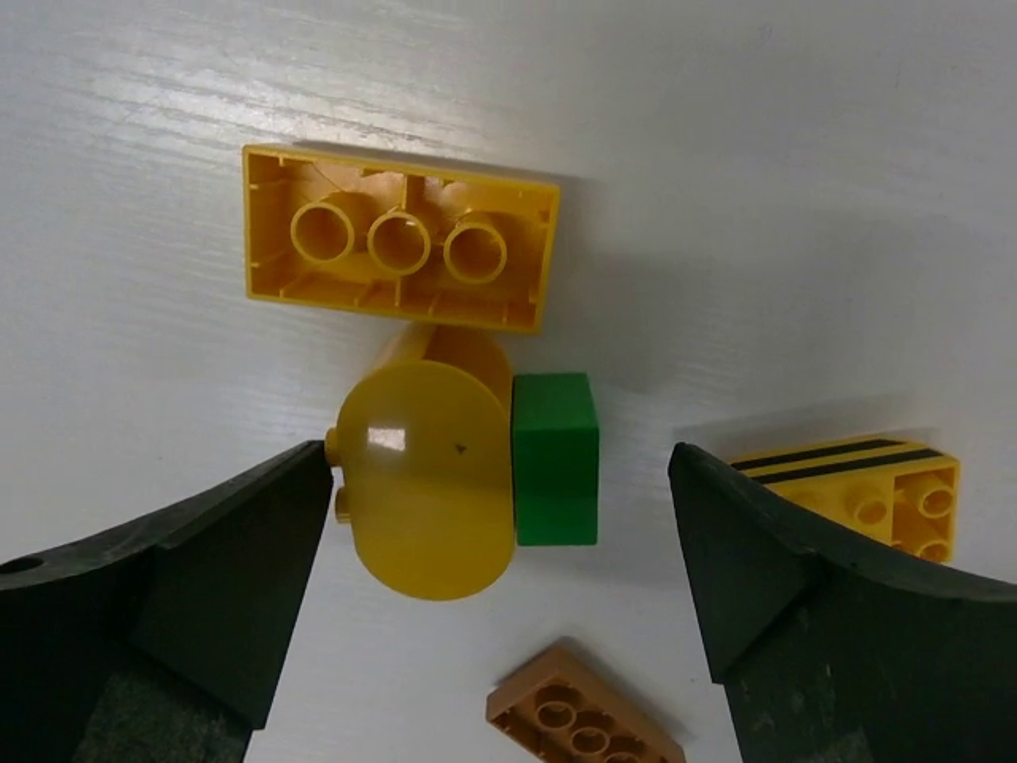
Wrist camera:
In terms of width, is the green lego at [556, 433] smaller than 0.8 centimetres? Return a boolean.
false
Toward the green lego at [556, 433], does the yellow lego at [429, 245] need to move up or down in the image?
down
